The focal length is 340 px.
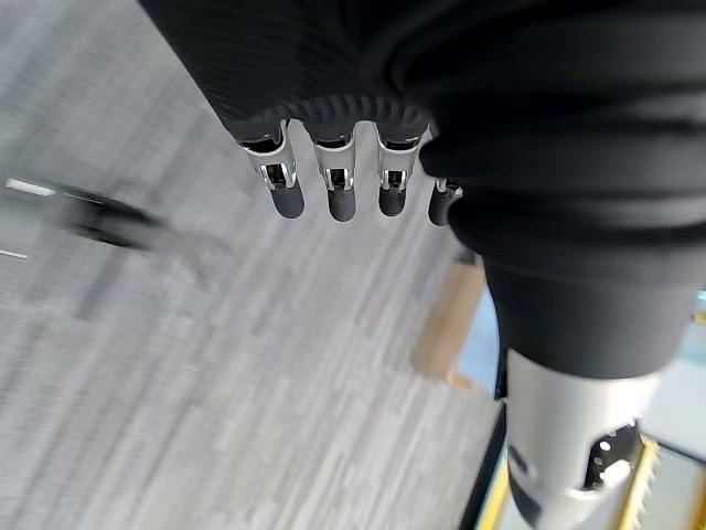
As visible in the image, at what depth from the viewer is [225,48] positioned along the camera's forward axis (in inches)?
2.68

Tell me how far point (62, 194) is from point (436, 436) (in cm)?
137.1

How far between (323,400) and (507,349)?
2.791 ft

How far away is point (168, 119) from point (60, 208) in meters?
0.18

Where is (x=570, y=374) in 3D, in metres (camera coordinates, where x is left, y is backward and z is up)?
(-0.042, -0.069, -0.018)

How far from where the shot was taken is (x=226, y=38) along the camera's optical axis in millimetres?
66

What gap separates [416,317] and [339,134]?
38.50 inches

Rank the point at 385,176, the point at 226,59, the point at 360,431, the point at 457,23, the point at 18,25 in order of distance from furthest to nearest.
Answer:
the point at 360,431, the point at 18,25, the point at 385,176, the point at 226,59, the point at 457,23

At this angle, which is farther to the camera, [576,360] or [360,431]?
[360,431]

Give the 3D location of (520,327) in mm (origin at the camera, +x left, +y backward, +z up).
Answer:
(-32, -70, -9)

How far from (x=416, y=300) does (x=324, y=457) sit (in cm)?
50.6

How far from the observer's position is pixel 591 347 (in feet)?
0.21

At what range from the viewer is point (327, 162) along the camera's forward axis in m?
0.15

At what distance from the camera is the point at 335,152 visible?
5.77 inches

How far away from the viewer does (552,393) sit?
2.88 inches

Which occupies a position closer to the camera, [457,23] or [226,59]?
[457,23]

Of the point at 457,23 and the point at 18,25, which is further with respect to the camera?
the point at 18,25

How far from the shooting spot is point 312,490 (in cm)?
92.1

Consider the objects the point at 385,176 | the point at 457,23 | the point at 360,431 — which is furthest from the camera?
the point at 360,431

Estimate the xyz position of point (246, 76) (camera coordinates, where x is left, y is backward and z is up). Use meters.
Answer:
(0.025, -0.075, 0.045)

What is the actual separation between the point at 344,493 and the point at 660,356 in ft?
3.70

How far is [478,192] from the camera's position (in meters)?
0.06

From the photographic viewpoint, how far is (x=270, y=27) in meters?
0.06
